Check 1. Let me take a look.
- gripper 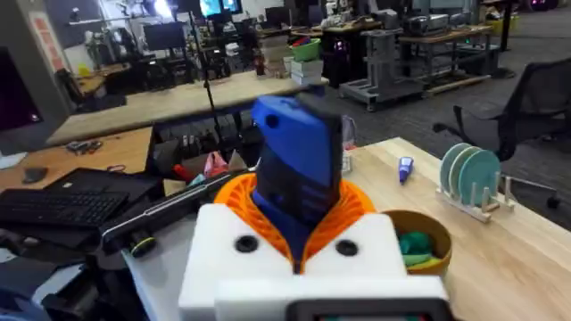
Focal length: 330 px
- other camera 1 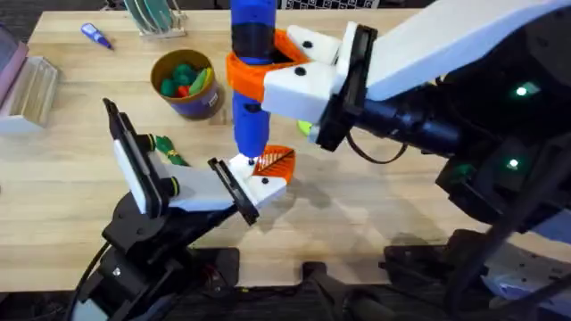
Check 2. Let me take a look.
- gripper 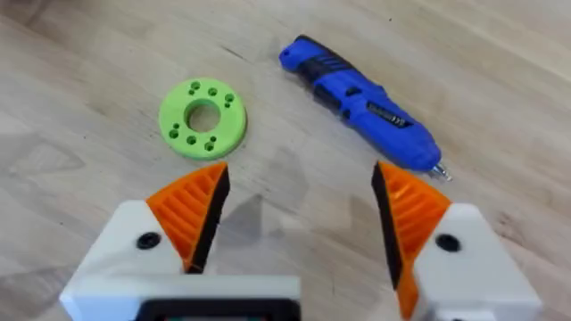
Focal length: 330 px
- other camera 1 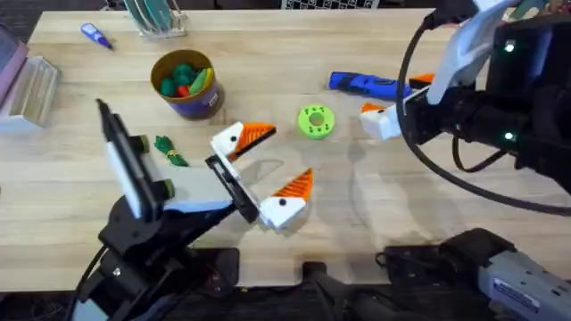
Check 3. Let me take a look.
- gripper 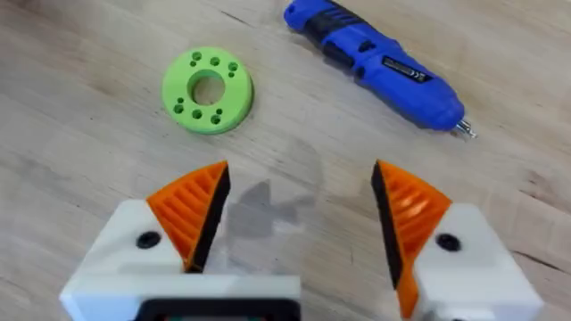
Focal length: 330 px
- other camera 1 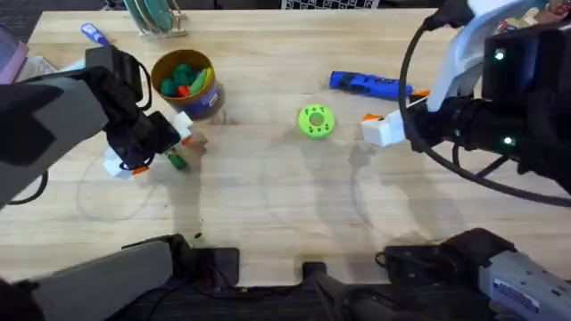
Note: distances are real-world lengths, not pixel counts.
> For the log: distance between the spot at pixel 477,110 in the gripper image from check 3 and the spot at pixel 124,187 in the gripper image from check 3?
About 0.4 m.
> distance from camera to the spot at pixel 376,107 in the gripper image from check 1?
3.8 m or so.
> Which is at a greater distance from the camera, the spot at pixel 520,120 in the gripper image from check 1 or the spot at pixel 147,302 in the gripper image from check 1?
That would be the spot at pixel 520,120 in the gripper image from check 1.
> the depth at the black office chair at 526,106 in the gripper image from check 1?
Estimated at 1.5 m.
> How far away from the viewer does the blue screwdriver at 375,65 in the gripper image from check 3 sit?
Estimated at 0.3 m.
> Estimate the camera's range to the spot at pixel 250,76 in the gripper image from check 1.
I'd say 2.4 m.
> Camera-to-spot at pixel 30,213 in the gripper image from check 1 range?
Roughly 0.8 m from the viewpoint.
